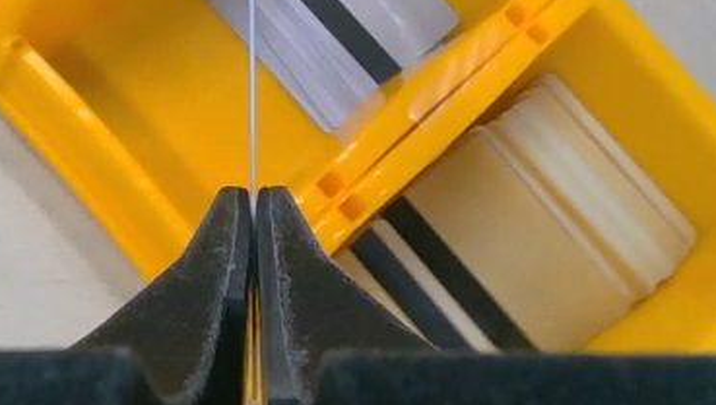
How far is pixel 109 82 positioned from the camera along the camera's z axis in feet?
1.028

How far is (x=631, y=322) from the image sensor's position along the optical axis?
1.062ft

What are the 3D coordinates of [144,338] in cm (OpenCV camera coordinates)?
(-2.1, 1.3, 8.1)

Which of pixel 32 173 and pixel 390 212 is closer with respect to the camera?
pixel 32 173

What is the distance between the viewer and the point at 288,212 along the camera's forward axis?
128mm

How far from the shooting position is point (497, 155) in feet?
1.067

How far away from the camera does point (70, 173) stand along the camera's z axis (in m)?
0.276

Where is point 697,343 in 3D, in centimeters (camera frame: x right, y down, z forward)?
(10.6, 4.4, 28.6)

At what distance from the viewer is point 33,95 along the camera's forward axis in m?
0.268

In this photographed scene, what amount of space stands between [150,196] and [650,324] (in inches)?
7.06

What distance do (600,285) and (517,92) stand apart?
0.257ft

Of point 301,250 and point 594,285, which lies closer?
point 301,250

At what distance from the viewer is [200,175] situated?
12.53 inches

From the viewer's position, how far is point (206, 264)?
0.104 metres

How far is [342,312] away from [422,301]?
23.9 cm

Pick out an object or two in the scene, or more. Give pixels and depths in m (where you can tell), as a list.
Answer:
- orange tray (82,123): 0.267 m
- credit card (251,28)

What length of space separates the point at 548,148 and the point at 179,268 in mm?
243
